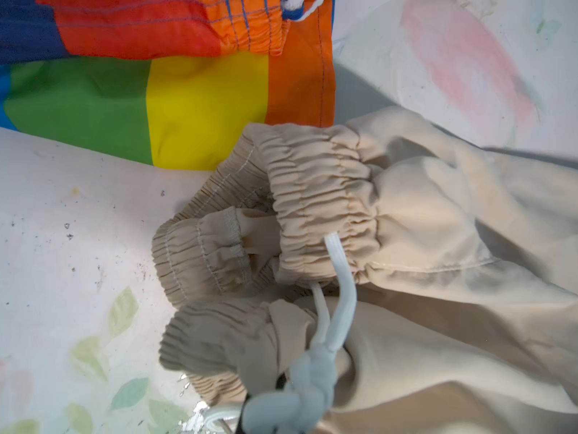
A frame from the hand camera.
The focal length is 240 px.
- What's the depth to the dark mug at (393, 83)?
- I don't see a dark mug.
